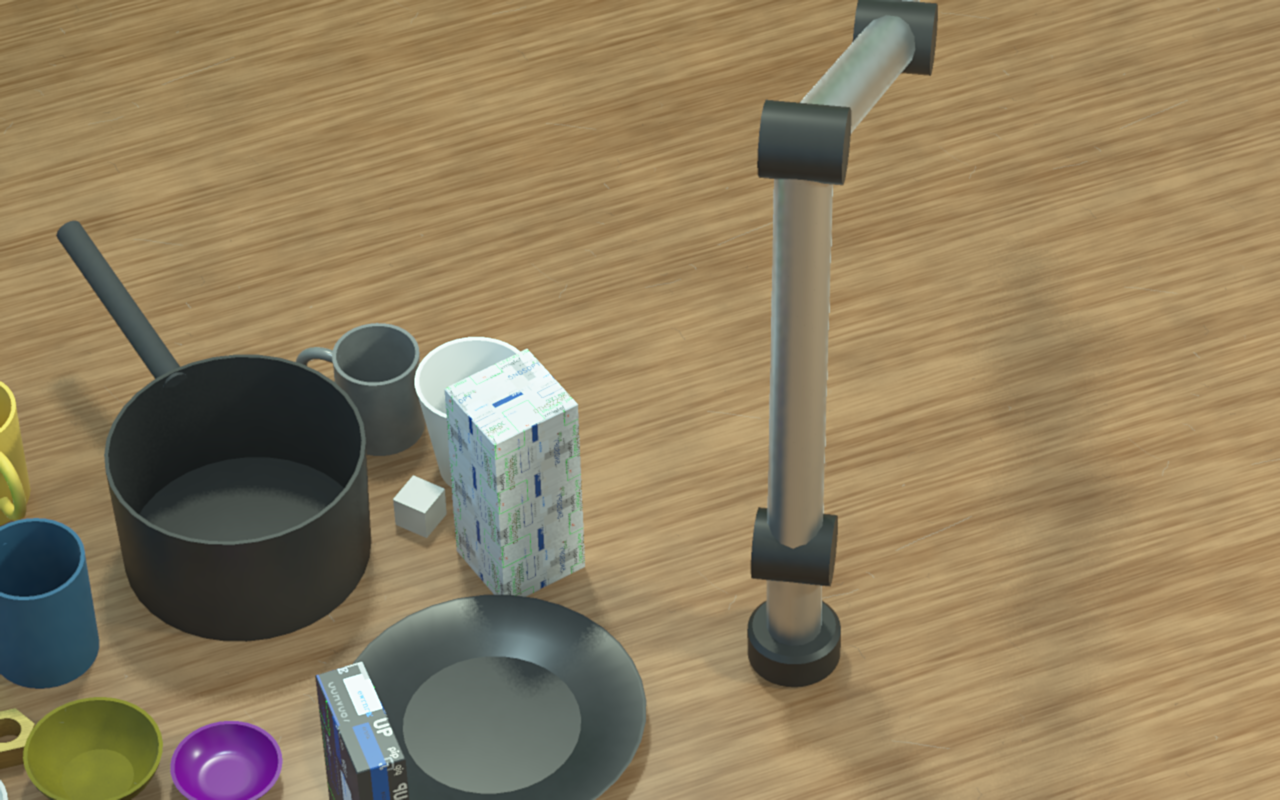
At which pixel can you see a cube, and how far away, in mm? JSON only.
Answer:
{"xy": [419, 506], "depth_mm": 3503}

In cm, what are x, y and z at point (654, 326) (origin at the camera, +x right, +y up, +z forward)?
(1.2, 6.0, 367.6)

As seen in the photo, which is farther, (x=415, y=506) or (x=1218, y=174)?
(x=1218, y=174)

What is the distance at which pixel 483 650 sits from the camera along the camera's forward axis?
3.430 m

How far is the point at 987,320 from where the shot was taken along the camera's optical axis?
3.673 m

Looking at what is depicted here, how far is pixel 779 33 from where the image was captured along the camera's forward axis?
3.923 m

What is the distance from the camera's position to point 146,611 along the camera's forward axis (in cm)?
347.3

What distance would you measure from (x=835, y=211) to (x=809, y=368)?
1.899 ft

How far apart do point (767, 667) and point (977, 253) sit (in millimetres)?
500

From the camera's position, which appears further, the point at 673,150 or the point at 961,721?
the point at 673,150

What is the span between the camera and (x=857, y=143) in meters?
3.823

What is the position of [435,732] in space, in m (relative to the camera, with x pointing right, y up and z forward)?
(-0.154, -0.250, 3.377)

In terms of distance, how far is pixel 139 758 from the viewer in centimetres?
335.9

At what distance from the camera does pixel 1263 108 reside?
384.3 centimetres

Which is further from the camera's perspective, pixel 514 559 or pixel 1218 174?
pixel 1218 174

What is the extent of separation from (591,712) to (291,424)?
1.180ft

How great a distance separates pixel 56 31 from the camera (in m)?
3.946

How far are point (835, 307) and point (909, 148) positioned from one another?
0.663ft
